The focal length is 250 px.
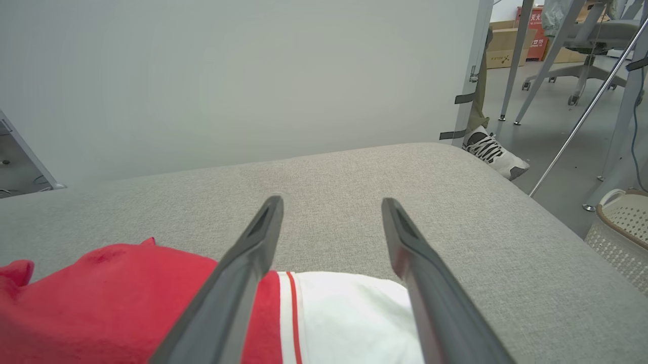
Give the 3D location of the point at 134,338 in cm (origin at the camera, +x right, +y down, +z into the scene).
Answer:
(-12.1, 10.0, 15.3)

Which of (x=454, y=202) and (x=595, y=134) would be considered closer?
(x=454, y=202)

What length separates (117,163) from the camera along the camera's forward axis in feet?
2.237

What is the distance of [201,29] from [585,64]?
7.383ft

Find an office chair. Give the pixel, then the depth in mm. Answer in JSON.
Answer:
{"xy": [590, 35], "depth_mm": 1365}

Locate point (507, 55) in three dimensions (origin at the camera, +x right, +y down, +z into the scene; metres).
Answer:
(1.722, -1.191, 2.254)

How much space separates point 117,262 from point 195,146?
0.519m

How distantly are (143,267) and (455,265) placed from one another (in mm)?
273

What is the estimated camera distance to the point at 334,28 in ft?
1.657

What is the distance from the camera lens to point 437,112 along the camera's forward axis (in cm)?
61.0

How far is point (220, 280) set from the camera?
6.8cm

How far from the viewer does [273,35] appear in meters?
0.510

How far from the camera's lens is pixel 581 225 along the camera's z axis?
2.368 feet

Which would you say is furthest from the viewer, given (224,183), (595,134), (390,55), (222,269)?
(595,134)

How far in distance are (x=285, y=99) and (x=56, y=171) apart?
0.731 meters

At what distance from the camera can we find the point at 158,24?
495 mm

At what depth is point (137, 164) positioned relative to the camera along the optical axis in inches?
26.91

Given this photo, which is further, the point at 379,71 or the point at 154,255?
the point at 379,71
